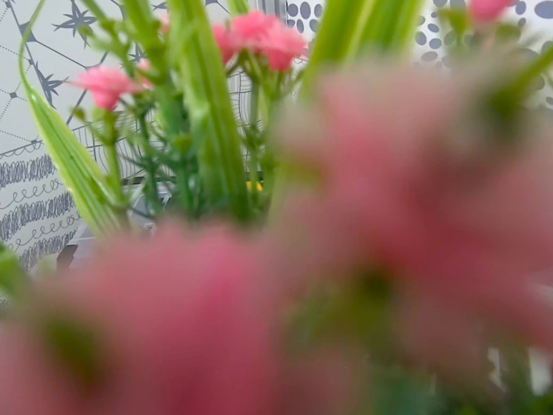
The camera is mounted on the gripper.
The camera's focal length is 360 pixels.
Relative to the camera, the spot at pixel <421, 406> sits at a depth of 8.1 centimetres.
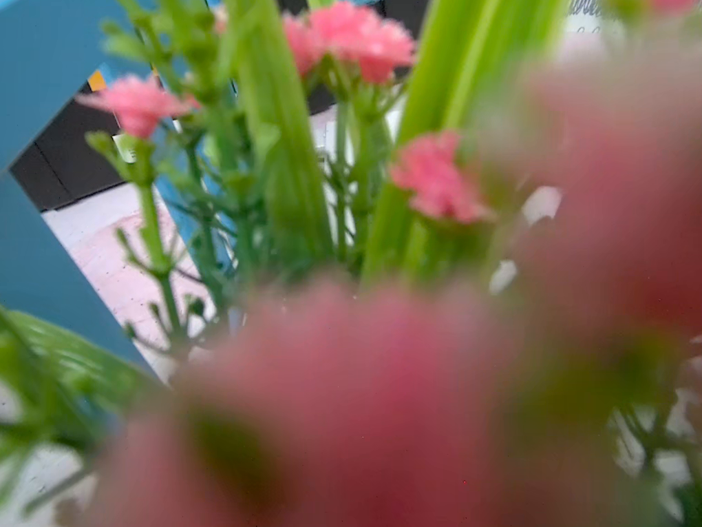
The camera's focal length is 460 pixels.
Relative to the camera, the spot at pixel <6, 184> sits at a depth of 8.7 centimetres.
